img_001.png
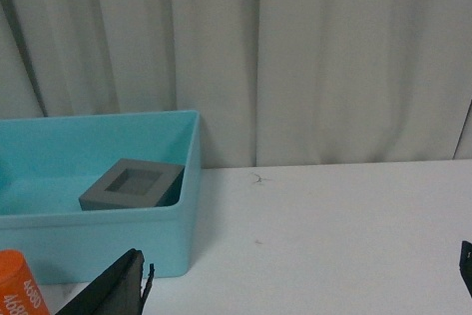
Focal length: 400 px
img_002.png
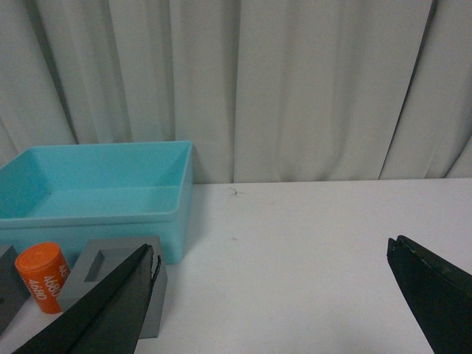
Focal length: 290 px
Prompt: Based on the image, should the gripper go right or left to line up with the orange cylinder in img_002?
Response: Left

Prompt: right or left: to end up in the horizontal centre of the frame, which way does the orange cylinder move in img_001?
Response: Right

